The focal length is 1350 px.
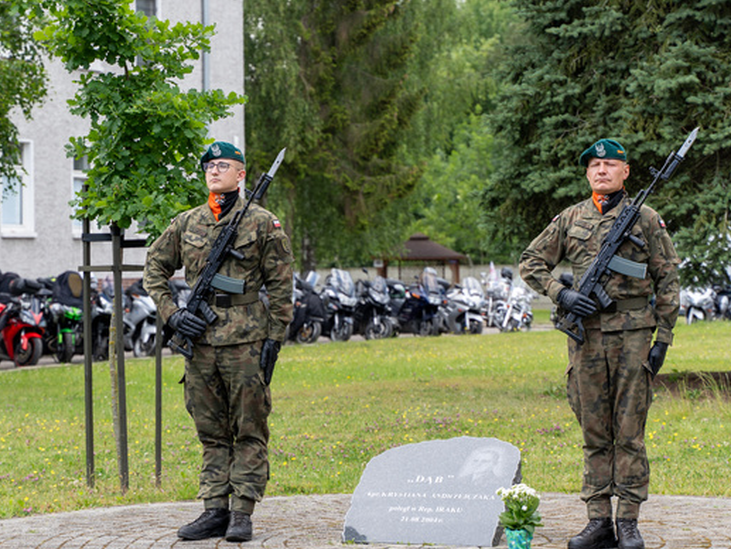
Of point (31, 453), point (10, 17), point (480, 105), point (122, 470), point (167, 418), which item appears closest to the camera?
point (122, 470)

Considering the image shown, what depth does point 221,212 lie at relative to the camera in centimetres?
739

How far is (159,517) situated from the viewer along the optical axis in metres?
7.92

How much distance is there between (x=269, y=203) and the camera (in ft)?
113

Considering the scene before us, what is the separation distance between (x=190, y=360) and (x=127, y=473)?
2.27 metres

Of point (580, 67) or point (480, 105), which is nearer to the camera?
point (580, 67)

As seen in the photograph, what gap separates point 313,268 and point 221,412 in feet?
103

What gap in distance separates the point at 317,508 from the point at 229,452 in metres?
1.06

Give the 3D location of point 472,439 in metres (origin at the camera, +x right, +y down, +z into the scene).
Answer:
(0.61, 0.93, 7.64)

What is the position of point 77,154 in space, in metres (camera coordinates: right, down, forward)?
(-1.95, -0.81, 9.03)

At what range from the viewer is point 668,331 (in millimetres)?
6742

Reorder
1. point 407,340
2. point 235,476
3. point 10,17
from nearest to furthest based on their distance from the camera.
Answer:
point 235,476 → point 10,17 → point 407,340

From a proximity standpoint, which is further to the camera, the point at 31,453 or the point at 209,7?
the point at 209,7

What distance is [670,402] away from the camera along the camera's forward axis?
14083mm

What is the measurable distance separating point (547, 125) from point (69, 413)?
5979mm

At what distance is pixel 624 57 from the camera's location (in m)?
14.5

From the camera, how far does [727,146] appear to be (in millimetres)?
13355

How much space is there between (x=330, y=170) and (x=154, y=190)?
27.5 meters

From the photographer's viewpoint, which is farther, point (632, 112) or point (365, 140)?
point (365, 140)

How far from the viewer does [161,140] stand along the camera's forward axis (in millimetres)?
8908

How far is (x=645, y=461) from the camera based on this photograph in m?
6.82

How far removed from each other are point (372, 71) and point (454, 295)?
25.2ft

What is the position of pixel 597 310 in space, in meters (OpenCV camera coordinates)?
(1.16, 0.18, 6.78)
